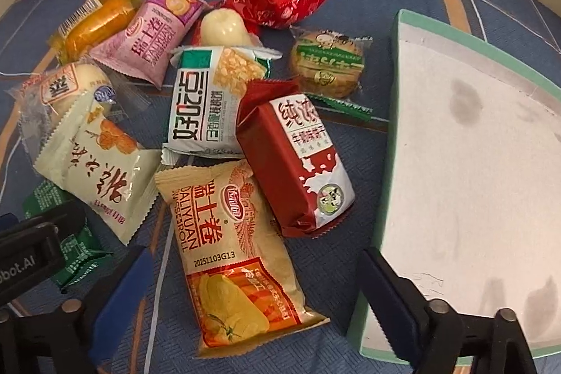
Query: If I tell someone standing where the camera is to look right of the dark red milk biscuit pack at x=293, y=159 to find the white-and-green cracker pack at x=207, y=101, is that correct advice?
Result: no
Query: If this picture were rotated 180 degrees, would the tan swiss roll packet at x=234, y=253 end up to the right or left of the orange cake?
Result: left
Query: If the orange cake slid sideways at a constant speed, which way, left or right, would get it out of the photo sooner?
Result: left
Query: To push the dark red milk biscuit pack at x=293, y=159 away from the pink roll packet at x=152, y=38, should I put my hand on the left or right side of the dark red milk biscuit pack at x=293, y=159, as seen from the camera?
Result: left
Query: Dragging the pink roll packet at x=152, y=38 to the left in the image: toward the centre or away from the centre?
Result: away from the centre
